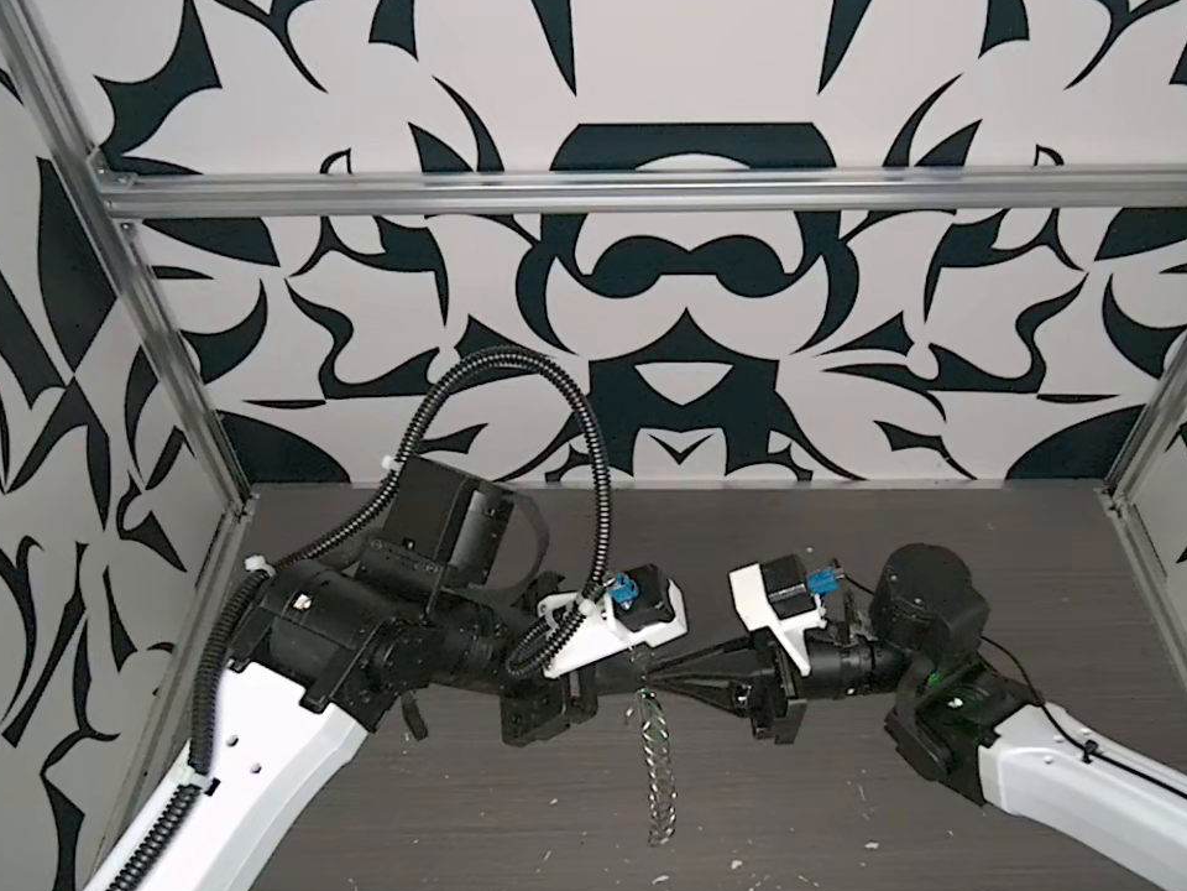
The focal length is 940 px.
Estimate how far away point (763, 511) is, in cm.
126.5
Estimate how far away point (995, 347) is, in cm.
111.6
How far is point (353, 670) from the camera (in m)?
0.449
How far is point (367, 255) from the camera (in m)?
1.017
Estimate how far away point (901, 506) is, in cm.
124.0
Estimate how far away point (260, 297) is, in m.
1.055
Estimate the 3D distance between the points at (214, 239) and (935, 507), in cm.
93.4
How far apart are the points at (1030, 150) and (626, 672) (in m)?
0.700
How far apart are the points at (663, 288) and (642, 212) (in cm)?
9.5
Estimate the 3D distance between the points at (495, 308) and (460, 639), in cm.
63.7
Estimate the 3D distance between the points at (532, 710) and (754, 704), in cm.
16.5
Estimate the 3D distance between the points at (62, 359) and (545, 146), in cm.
51.8
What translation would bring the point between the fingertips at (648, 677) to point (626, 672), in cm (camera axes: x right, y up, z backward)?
-1.5, 0.6, 2.8
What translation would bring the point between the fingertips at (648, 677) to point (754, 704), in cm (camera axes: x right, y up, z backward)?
7.5, -1.9, 0.5
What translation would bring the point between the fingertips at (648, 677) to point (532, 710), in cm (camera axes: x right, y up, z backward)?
-7.4, -1.3, 7.7
